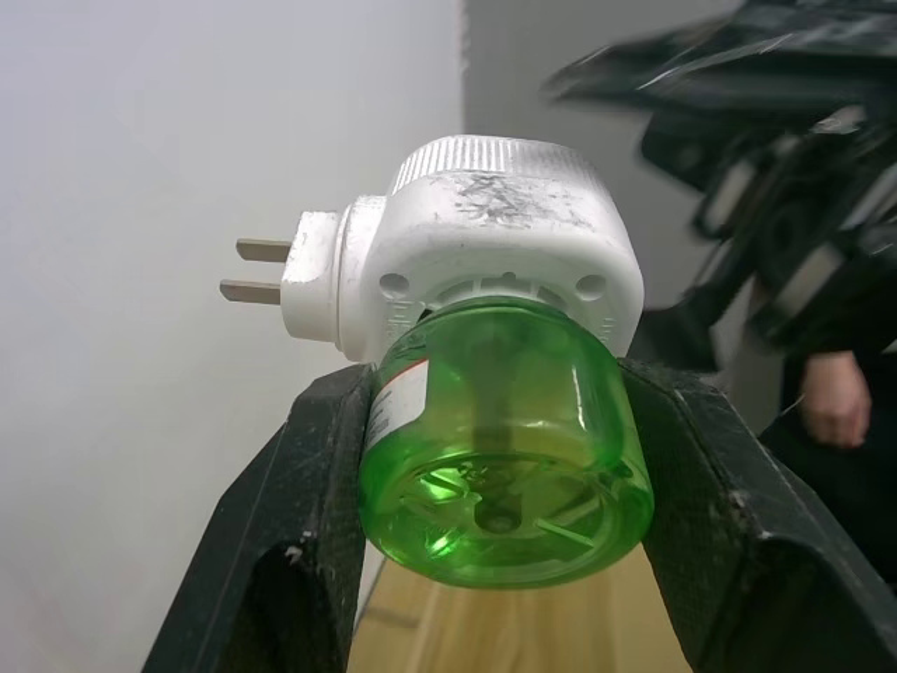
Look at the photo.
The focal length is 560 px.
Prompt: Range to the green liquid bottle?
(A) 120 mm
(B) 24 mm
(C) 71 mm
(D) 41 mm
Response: C

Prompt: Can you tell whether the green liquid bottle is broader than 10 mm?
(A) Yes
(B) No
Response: A

